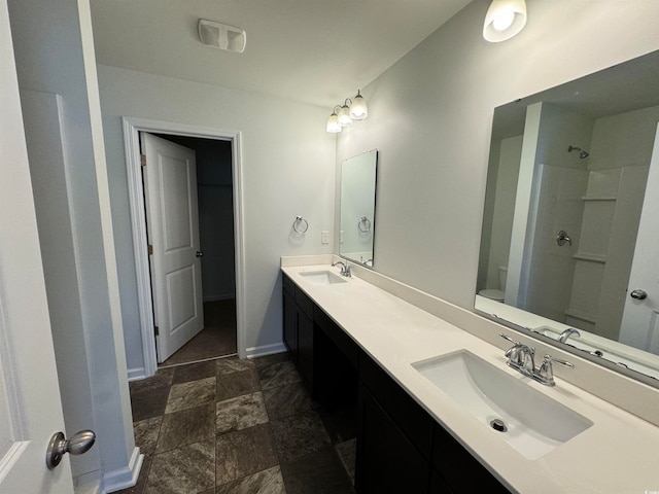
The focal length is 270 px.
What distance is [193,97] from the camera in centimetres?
213

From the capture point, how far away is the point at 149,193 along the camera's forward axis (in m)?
2.21

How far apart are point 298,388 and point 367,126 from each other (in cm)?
212

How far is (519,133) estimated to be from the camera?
1.14m

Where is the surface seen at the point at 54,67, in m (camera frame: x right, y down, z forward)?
(-1.07, -0.70, 1.06)

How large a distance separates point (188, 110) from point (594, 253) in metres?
2.58

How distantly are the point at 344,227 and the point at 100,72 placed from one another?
2.12 m

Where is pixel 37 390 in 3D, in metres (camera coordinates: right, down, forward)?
(-0.53, 0.26, 0.50)

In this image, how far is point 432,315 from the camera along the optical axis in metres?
1.52

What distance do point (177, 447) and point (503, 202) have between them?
2189 millimetres

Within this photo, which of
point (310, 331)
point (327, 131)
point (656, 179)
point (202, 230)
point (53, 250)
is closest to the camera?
point (656, 179)

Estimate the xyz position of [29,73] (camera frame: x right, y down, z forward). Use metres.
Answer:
(-1.15, -0.66, 1.05)

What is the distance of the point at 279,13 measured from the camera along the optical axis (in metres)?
1.37

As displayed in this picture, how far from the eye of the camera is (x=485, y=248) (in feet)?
4.18

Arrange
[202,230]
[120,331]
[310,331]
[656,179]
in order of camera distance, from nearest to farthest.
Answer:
[656,179] < [120,331] < [310,331] < [202,230]

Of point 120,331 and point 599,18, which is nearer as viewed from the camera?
point 599,18

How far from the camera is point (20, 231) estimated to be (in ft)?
1.57

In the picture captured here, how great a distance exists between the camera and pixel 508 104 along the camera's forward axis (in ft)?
3.81

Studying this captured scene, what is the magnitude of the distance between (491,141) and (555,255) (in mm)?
559

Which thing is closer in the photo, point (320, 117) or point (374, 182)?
point (374, 182)

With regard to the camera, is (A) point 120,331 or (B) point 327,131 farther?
(B) point 327,131

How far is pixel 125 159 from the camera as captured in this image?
2027 millimetres

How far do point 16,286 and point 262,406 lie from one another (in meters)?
1.83
